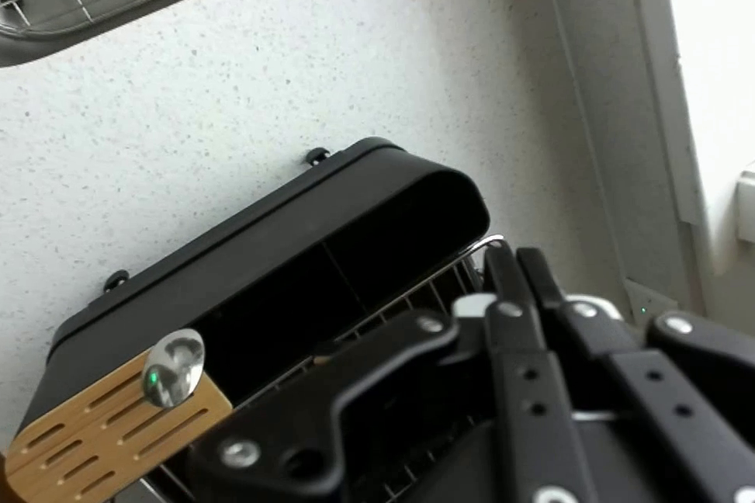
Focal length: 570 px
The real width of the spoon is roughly 1.2 in.
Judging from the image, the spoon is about 1.6 in long.
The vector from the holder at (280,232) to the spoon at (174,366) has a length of 4.4 in.
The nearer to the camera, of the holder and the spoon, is the spoon.
